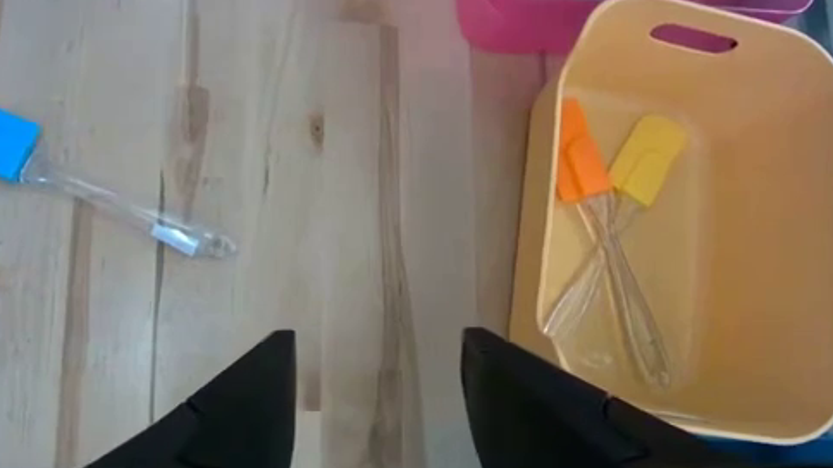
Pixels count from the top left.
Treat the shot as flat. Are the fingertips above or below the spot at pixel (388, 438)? above
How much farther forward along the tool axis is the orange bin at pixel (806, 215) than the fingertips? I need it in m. approx. 0.179 m
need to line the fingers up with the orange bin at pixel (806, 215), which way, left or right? right
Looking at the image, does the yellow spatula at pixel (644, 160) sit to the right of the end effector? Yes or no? yes
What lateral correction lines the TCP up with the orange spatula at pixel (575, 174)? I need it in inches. right by 5.1 in
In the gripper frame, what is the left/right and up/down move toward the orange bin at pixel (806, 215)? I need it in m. right by 0.229 m, then down by 0.021 m
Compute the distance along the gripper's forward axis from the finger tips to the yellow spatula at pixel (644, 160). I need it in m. approx. 0.242 m
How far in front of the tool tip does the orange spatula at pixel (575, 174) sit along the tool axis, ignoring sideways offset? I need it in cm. approx. 23.0 cm
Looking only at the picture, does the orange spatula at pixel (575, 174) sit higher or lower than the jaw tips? higher
